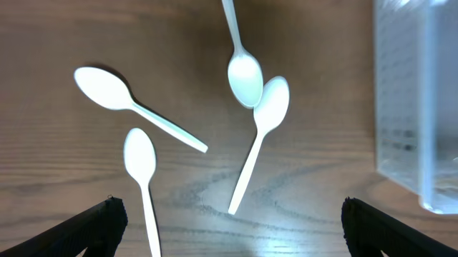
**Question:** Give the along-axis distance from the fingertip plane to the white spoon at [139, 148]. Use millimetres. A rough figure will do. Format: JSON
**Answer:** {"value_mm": 165}

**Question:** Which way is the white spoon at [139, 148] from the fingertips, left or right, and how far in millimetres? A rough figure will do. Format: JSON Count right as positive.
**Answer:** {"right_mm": -108}

